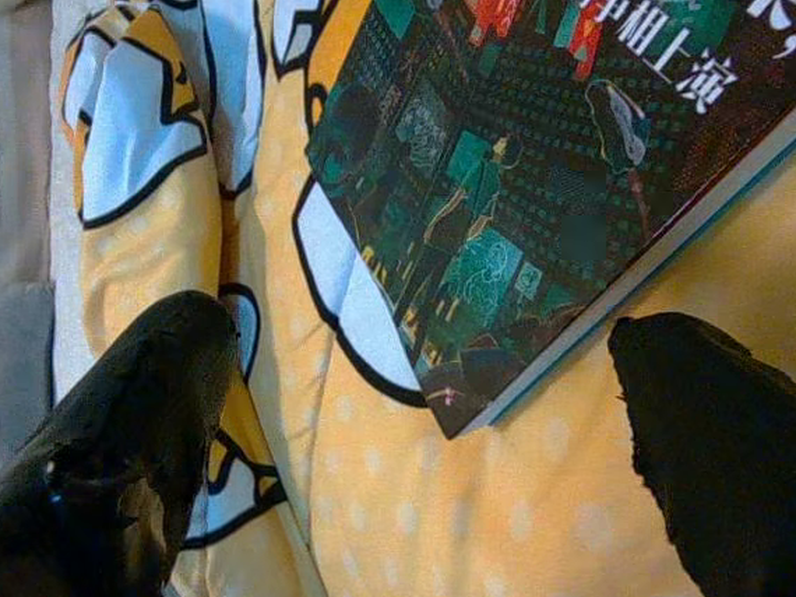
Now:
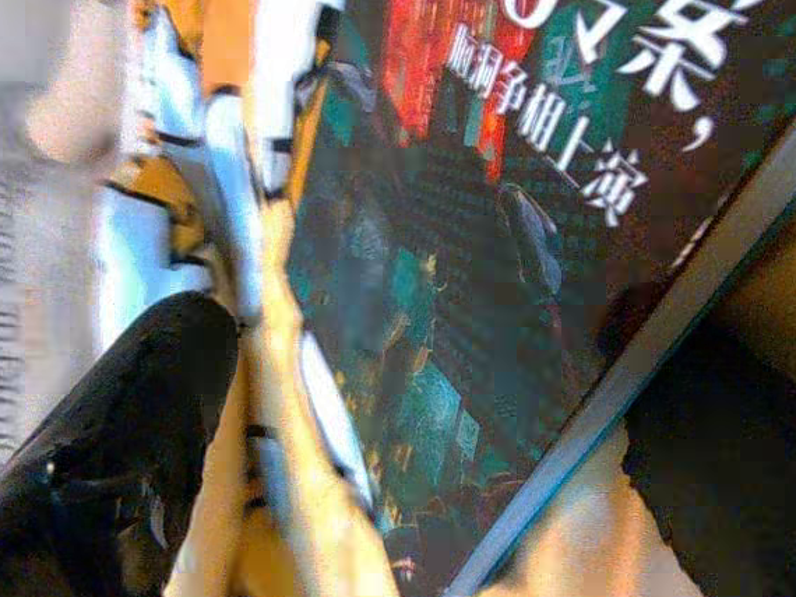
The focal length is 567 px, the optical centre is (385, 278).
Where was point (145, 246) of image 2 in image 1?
[141, 97]
